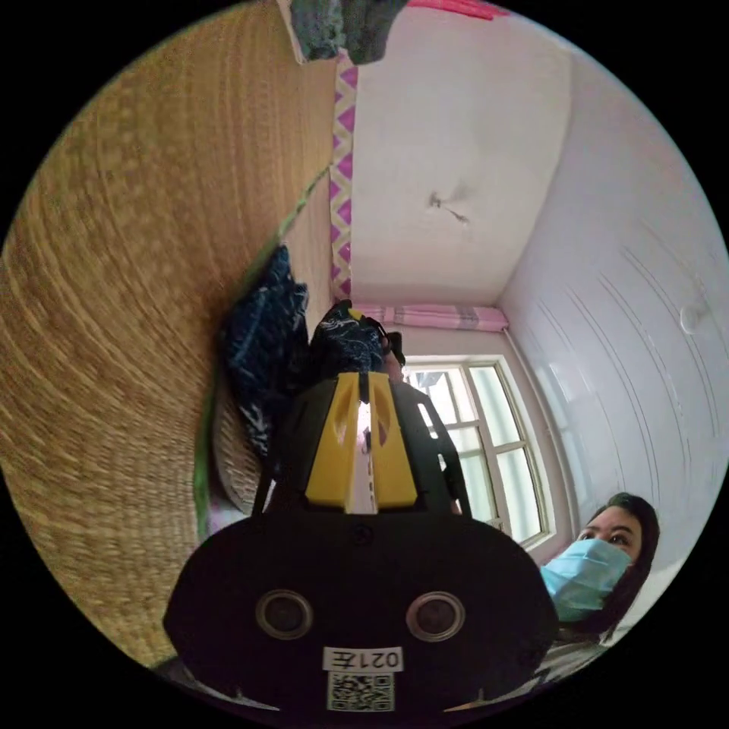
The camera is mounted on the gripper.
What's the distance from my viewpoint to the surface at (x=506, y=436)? Depth: 8.2 ft.
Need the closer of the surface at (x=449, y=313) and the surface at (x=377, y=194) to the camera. The surface at (x=377, y=194), by the look of it.
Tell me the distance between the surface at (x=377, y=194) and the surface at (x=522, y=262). I get 7.4 ft.
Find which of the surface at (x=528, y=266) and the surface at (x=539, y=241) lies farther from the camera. The surface at (x=528, y=266) is further away.
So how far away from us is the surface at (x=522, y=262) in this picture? Maybe 7.8 ft.
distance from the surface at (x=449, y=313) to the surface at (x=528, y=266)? Somewhere around 4.6 ft.
